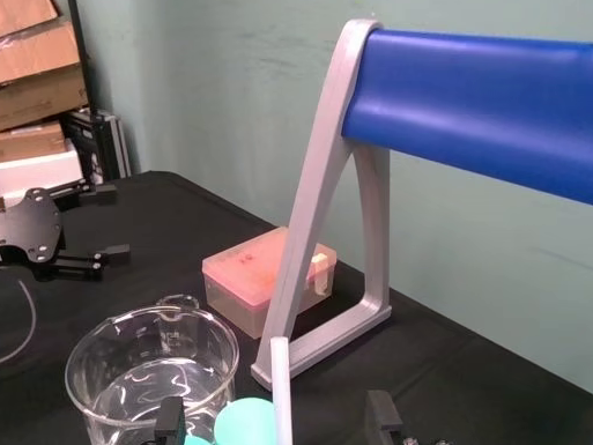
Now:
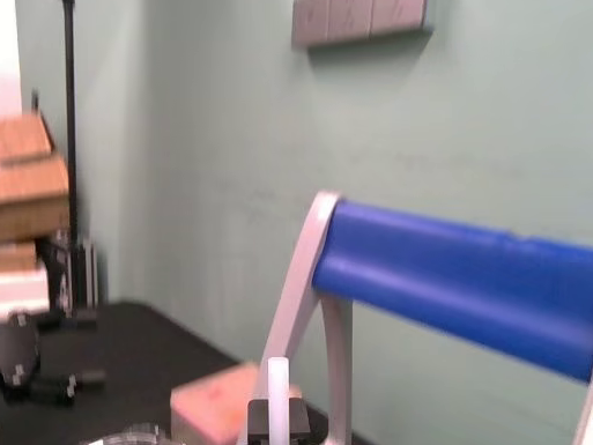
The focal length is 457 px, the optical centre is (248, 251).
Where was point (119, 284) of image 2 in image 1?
[149, 158]
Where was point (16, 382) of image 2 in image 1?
[40, 259]
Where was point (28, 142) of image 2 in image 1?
[30, 7]
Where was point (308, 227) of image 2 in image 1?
[335, 66]
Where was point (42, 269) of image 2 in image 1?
[71, 149]
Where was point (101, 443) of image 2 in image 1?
[129, 314]
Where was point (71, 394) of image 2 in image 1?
[97, 269]
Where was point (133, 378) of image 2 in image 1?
[166, 249]
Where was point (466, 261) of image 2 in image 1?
[532, 88]
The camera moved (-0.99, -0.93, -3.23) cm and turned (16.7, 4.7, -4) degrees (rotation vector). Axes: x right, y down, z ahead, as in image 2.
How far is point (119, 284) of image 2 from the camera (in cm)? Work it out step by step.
In image 1: (149, 158)
Lens distortion: small
With the camera's turn undone = (149, 158) rotated by (-16.7, -4.7, 4) degrees = (113, 284)
Parallax in x = 113 - 119 = -6 px, too small to triangulate
Estimated depth ~ 162.3 cm
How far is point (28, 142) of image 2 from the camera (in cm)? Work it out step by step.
In image 1: (30, 7)
Lens distortion: small
With the camera's turn undone = (30, 7) rotated by (-16.7, -4.7, 4) degrees = (21, 139)
Parallax in x = 21 - 28 = -7 px, too small to triangulate
Estimated depth ~ 165.9 cm
